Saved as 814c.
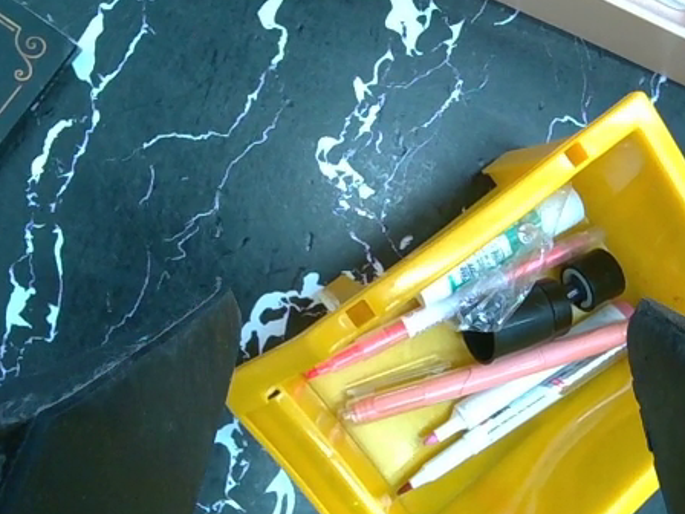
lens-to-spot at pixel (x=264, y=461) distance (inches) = 11.1
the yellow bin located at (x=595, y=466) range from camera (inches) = 9.5
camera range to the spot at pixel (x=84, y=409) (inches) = 3.6
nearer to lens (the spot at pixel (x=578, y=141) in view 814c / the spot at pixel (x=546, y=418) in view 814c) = spot at pixel (x=578, y=141) in view 814c
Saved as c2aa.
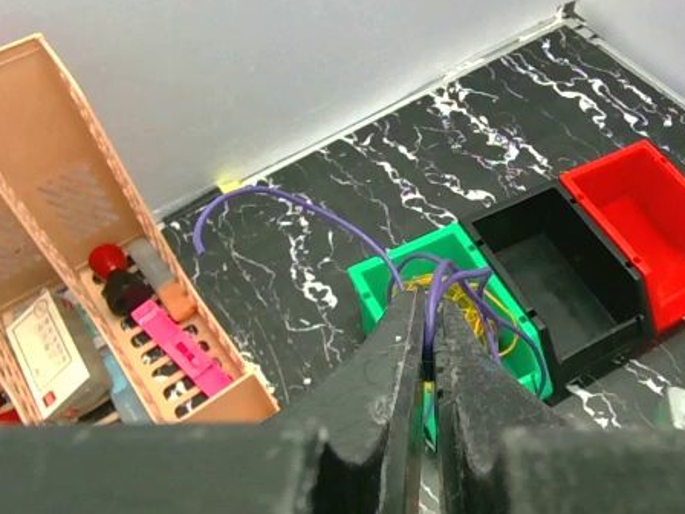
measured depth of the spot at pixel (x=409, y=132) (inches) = 32.6
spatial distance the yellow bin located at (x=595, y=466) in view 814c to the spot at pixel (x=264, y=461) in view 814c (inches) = 5.2
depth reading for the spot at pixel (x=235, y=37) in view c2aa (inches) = 27.1
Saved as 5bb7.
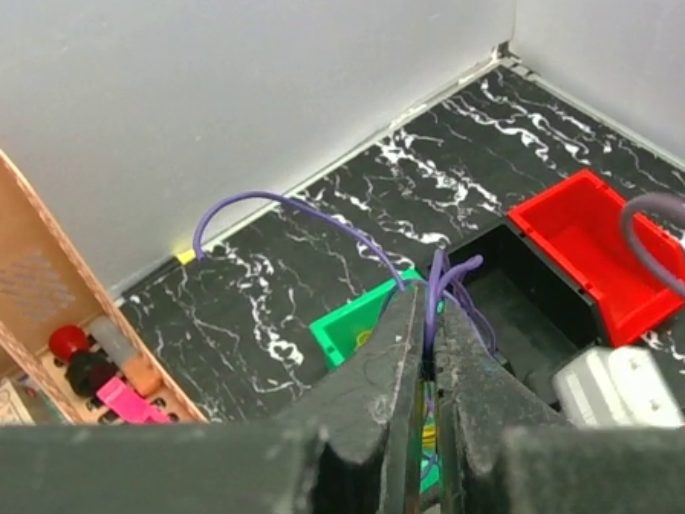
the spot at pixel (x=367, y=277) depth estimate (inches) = 30.2
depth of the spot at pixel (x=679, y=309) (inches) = 27.1
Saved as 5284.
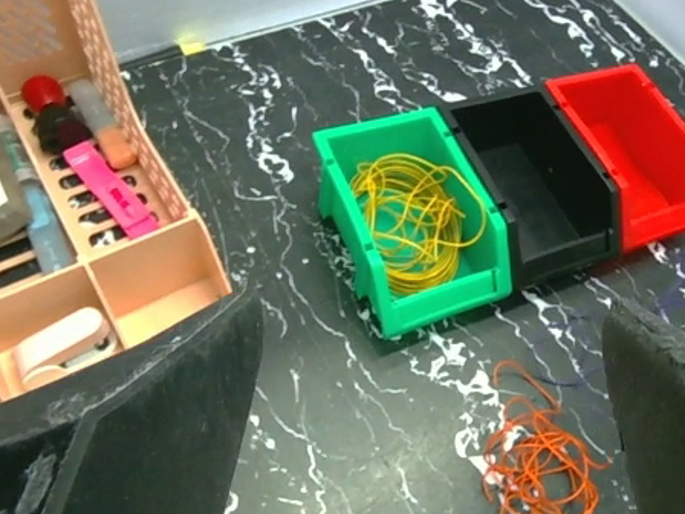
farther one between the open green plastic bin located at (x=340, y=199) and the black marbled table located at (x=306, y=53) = black marbled table
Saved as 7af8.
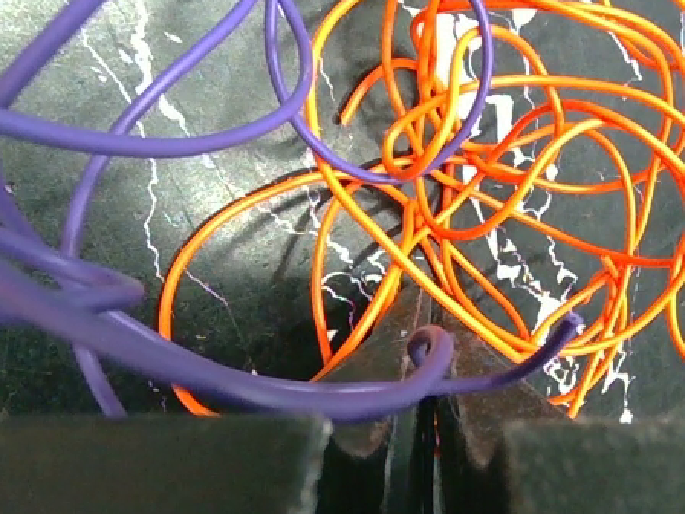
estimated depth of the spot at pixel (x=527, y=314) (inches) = 6.7
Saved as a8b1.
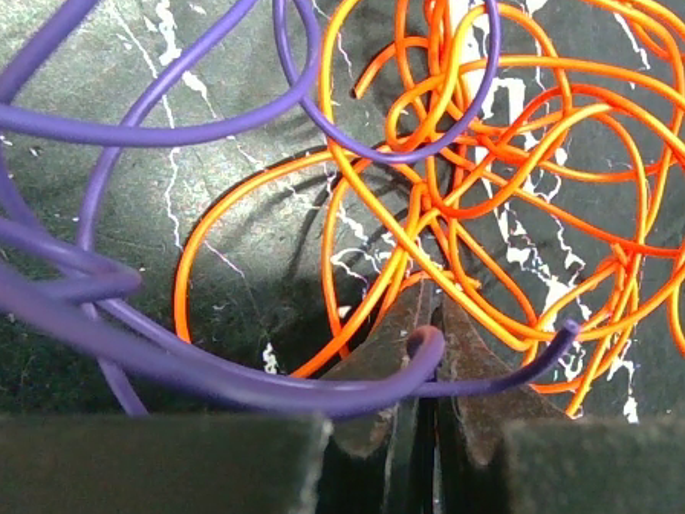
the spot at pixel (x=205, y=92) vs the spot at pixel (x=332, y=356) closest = spot at pixel (x=205, y=92)
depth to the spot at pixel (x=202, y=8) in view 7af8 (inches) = 4.6
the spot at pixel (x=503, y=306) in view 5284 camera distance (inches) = 23.1
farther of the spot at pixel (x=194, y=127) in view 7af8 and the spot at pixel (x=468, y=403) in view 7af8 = spot at pixel (x=194, y=127) in view 7af8
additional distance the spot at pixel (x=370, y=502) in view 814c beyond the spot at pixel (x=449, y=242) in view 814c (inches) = 1.4
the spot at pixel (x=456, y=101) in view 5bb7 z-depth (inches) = 37.0
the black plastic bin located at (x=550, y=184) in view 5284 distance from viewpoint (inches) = 25.6
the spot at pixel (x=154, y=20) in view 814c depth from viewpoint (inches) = 10.5
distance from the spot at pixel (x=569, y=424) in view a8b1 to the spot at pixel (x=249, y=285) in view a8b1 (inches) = 4.0
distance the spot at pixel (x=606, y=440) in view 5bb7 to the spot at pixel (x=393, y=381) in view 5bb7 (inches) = 2.4
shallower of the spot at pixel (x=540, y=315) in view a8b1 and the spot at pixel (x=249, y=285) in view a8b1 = spot at pixel (x=249, y=285) in view a8b1
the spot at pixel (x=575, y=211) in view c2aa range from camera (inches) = 25.2
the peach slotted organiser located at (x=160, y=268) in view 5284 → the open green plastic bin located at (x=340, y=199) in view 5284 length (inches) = 5.8
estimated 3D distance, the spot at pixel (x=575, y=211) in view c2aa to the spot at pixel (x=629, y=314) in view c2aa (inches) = 4.5
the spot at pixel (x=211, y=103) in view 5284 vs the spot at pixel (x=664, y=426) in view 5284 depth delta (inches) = 23.2
